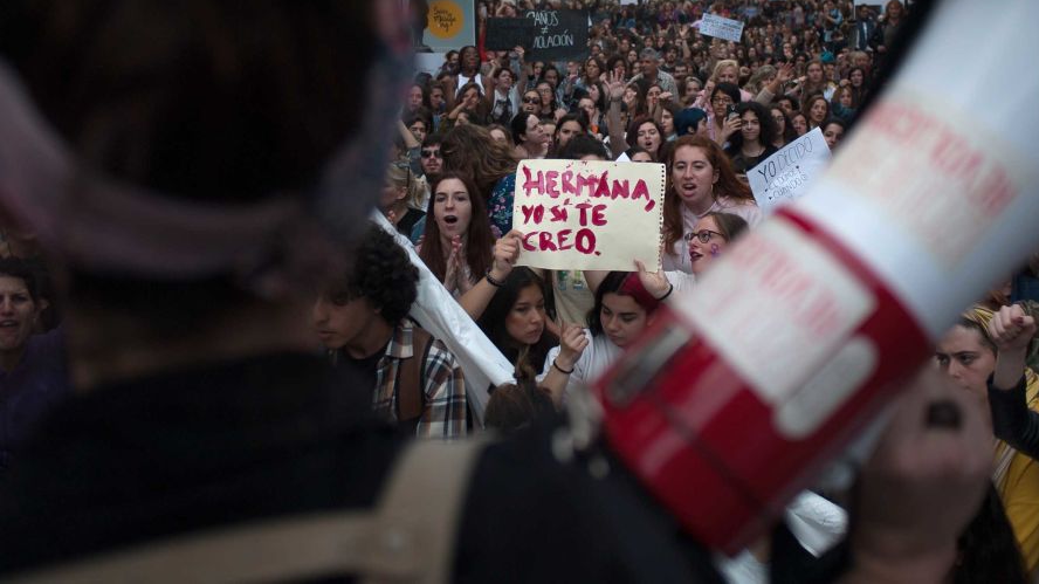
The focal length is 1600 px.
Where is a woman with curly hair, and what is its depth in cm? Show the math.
Position in the image: (392, 341)
Endpoints: (353, 255), (447, 438)
Size in the image = √((447 - 353)² + (438 - 255)²) = 206 px
Actual size ≈ 54.1 cm
Depth = focal length · actual size / size in the image = 1600 · 54.1 / 206 = 420.2 cm
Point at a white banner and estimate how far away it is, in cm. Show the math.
Position in the image: (453, 328)
Endpoints: (376, 211), (490, 387)
Size in the image = √((490 - 376)² + (387 - 211)²) = 210 px
Actual size ≈ 57.7 cm
Depth = focal length · actual size / size in the image = 1600 · 57.7 / 210 = 439.6 cm
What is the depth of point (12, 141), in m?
2.11
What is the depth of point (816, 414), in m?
2.23
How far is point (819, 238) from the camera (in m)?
2.26
